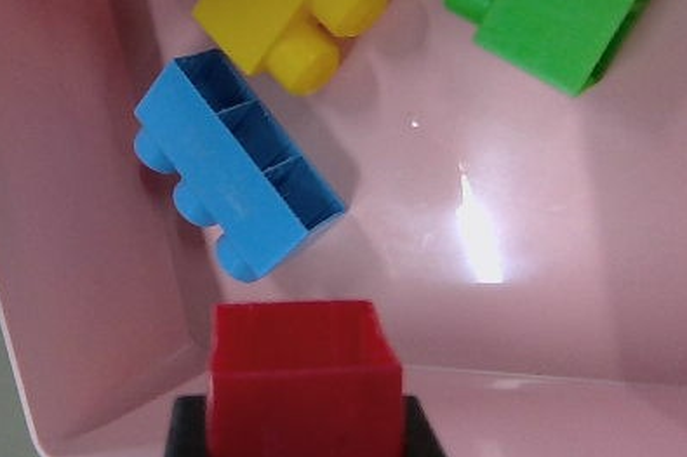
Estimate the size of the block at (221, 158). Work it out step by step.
Actual size ≈ 9.5 cm
Opposite edges: (157, 79), (295, 250)
Apparent size = √((295 - 157)² + (250 - 79)²) = 220 px
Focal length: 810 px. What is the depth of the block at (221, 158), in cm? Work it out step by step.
Distance from the camera = focal length × actual size / apparent size = 810 × 9.5 / 220 = 35.0 cm
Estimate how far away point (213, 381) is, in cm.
12.7
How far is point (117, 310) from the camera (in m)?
0.388
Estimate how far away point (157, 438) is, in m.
0.347
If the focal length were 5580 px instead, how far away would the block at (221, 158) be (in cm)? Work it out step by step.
Distance from the camera = focal length × actual size / apparent size = 5580 × 9.5 / 220 = 241.0 cm
